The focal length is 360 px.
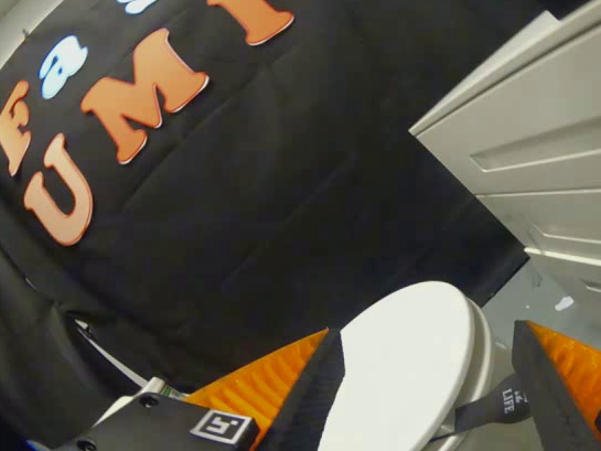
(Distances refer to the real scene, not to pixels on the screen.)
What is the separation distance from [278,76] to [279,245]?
34.9cm

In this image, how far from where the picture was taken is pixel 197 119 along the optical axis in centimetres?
63.0

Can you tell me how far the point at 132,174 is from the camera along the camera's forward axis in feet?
2.11

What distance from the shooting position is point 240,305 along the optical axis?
26.78 inches

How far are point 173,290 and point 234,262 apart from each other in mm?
148

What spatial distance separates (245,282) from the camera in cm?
67.3

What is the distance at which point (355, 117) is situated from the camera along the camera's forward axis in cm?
61.9

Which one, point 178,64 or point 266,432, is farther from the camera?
point 178,64

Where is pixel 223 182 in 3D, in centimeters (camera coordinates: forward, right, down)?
(64.4, -14.3, -8.4)

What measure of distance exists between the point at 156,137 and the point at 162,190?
112 mm

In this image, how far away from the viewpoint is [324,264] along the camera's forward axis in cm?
66.7

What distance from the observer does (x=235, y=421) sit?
0.08m

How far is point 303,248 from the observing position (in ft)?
2.17

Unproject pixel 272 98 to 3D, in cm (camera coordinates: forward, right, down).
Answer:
(62.0, -6.2, -25.5)

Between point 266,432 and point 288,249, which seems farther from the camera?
point 288,249

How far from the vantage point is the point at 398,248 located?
66.2 cm

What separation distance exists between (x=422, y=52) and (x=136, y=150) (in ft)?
1.97

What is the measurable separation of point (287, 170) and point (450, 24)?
47.9 centimetres

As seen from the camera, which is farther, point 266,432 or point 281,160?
point 281,160

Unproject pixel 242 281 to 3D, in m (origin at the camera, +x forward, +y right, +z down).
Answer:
(0.673, -0.114, 0.119)

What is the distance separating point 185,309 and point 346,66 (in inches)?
24.01
